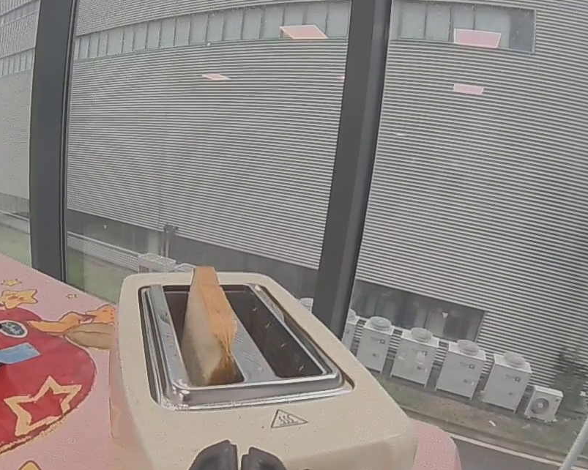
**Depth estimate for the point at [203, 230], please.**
1.39 m

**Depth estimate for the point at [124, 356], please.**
0.17 m

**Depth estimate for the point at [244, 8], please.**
1.21 m

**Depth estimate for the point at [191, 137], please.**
1.36 m

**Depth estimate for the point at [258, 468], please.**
0.08 m

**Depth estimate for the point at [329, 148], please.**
1.15 m

